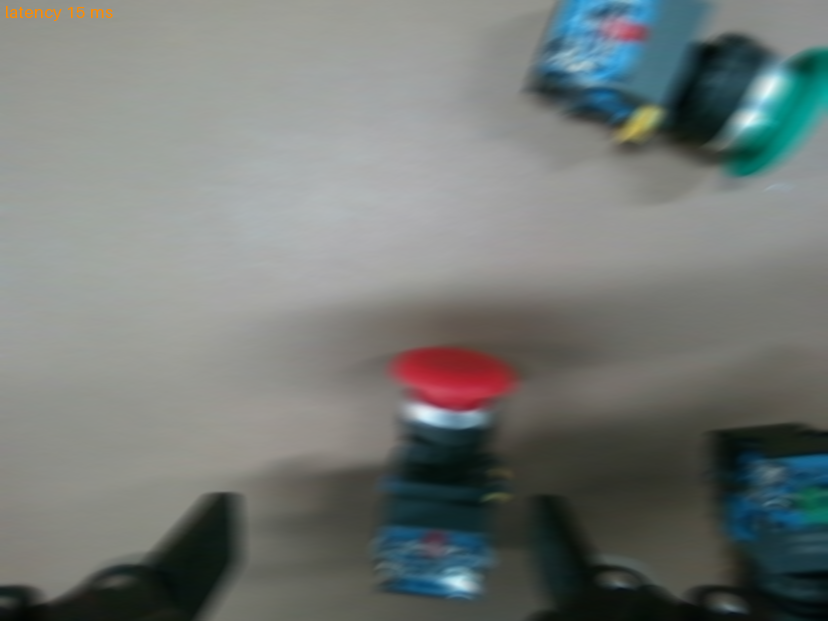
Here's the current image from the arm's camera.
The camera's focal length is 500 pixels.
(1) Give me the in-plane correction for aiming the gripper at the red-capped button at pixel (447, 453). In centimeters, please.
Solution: 2.0 centimetres to the right and 1.9 centimetres up in the end effector's frame.
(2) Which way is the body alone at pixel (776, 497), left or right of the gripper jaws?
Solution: Pretty sure it's right.
